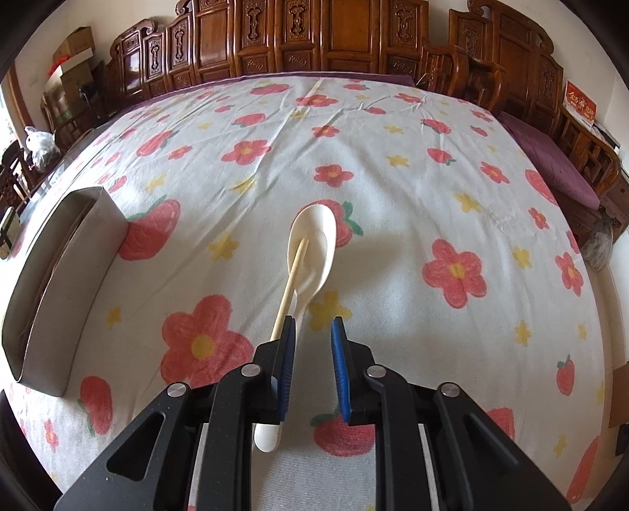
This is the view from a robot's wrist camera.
Between the surface at (178, 111) and the surface at (163, 339), the object deeper in the scene is the surface at (178, 111).
The distance between the lens and the surface at (355, 374) is 8.0 cm.
The vector from the surface at (276, 343) to the surface at (178, 111) has a length of 53.7 cm.
